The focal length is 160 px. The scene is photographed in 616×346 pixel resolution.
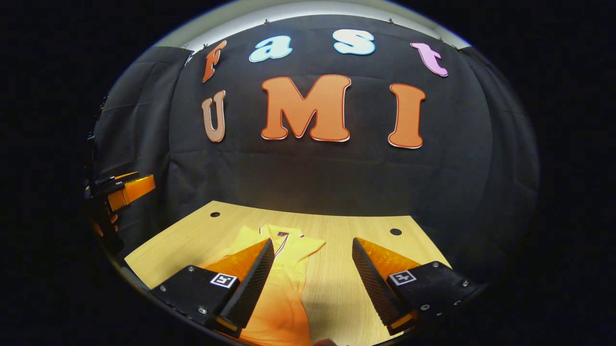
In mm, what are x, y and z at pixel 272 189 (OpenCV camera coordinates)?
(-161, 61, 676)

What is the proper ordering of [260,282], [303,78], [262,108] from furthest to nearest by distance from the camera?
[262,108] > [303,78] > [260,282]

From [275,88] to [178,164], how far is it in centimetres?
70.9

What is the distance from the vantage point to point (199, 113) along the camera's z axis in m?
0.601

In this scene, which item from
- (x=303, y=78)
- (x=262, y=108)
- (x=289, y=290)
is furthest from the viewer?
(x=262, y=108)

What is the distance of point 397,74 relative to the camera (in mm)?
390

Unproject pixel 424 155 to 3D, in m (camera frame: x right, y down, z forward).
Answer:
(0.465, -0.099, 0.485)

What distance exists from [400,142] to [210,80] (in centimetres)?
96.2

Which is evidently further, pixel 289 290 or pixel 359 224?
pixel 359 224

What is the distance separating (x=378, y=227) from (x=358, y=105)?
0.538 m

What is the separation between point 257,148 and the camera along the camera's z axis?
0.611 meters

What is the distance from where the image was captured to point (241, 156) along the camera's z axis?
642mm

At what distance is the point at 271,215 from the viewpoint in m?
0.667

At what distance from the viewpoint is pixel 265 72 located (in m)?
0.479

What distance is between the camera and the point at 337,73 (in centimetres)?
43.7

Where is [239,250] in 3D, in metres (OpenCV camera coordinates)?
(-0.214, 0.259, 0.395)

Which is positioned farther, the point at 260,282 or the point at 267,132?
the point at 267,132

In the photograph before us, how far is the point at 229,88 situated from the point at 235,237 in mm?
726

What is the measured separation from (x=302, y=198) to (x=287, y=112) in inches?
16.14

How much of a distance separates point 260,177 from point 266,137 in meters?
0.204

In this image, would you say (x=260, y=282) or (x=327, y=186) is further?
(x=327, y=186)

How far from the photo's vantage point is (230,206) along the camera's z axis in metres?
0.728

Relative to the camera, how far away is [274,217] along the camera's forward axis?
64.9 cm
